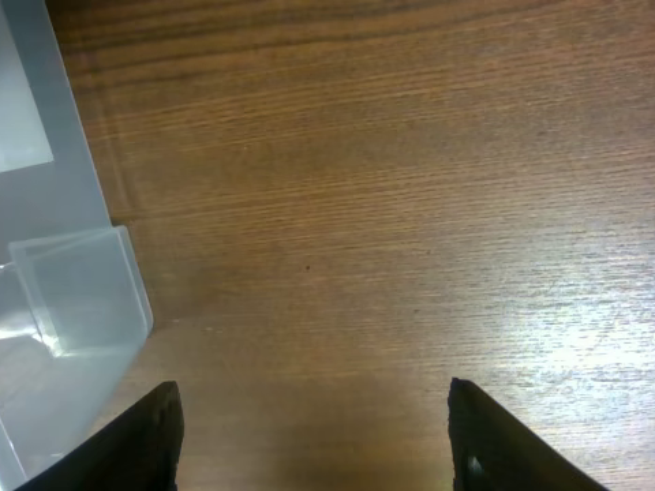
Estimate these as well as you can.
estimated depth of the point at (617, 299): 239 millimeters
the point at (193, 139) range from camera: 227 millimeters
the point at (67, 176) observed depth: 233 millimeters
